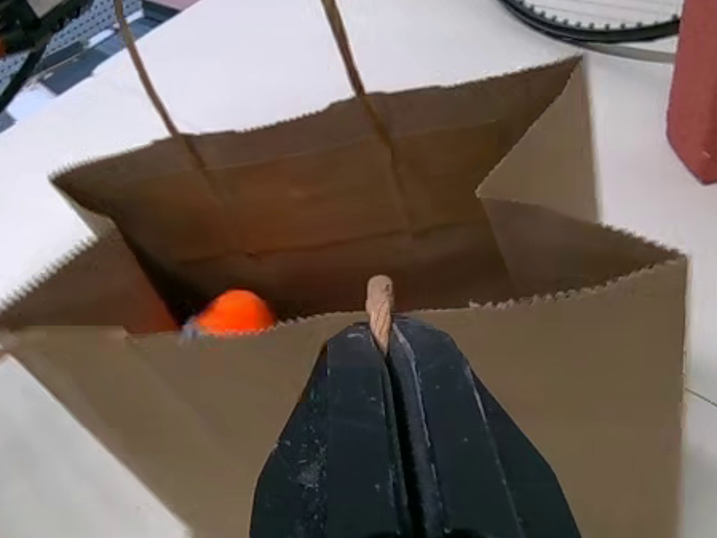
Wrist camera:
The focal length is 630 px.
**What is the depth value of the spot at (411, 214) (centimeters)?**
26.0 cm or so.

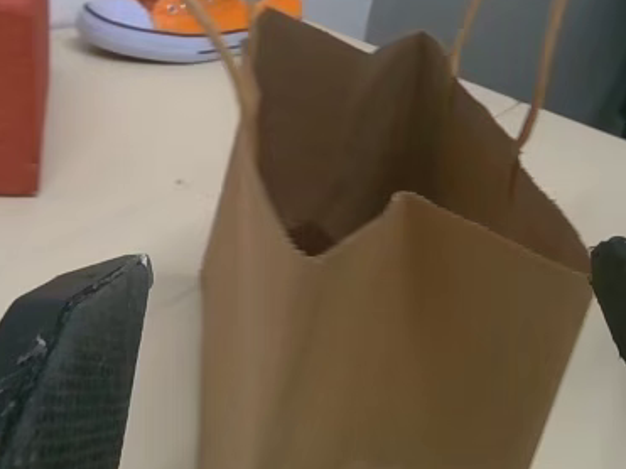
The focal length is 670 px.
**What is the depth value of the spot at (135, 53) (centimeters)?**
57.7 cm or so.

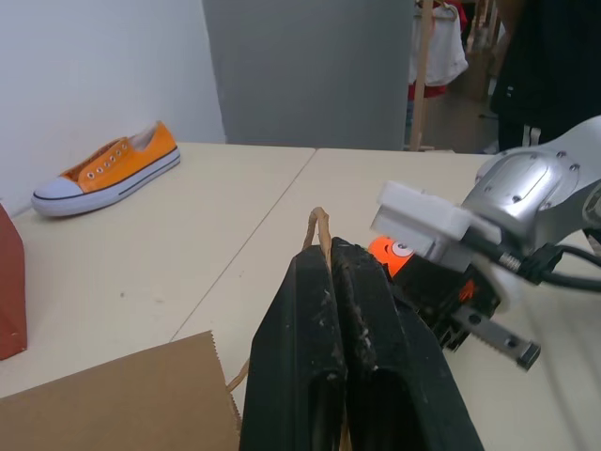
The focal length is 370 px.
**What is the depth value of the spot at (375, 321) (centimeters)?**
6.2 cm or so.

